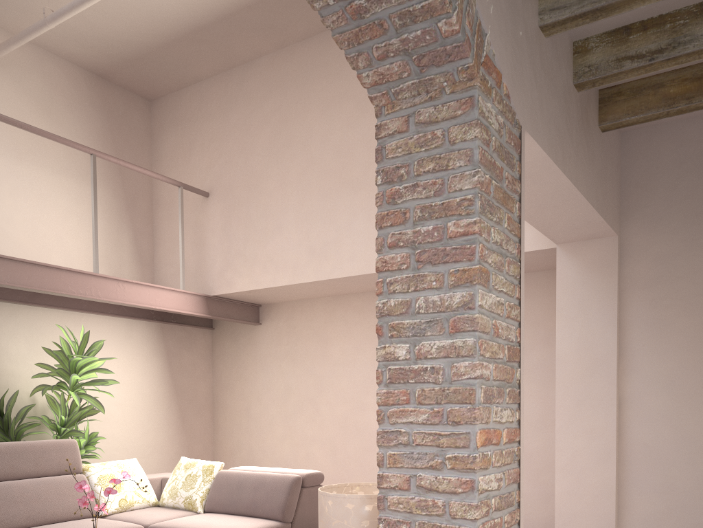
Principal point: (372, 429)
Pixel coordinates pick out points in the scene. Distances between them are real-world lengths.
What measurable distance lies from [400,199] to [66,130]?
4.77 m

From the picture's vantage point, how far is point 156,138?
6265 mm

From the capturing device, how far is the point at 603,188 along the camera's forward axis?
355 cm

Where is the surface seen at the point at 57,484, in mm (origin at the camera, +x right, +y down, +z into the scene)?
(-2209, 377, 4360)

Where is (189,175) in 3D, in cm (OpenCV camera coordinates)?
(-178, -247, 603)

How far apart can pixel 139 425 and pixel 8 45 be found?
10.6 feet

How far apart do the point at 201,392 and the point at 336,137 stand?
120 inches

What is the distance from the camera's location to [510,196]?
227cm

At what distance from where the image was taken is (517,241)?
237cm

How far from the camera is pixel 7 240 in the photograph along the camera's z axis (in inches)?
202

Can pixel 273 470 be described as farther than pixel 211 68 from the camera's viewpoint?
No

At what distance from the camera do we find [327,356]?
6.08 m

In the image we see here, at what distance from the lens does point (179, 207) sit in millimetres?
5639

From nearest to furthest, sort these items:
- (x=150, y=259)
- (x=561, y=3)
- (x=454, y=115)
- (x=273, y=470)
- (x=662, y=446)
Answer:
(x=454, y=115) → (x=561, y=3) → (x=662, y=446) → (x=273, y=470) → (x=150, y=259)

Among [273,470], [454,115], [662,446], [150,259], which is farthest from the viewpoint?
[150,259]

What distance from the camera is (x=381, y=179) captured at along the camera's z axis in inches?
87.1

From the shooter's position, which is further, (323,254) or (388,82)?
(323,254)

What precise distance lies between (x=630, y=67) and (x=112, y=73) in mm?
4915

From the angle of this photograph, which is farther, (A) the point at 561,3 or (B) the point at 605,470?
(B) the point at 605,470

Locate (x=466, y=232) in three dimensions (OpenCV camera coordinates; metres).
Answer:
(0.31, -0.65, 2.05)

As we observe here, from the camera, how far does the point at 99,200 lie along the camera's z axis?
19.1 feet

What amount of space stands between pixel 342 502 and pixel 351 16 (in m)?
1.64

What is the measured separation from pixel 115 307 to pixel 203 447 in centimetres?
175
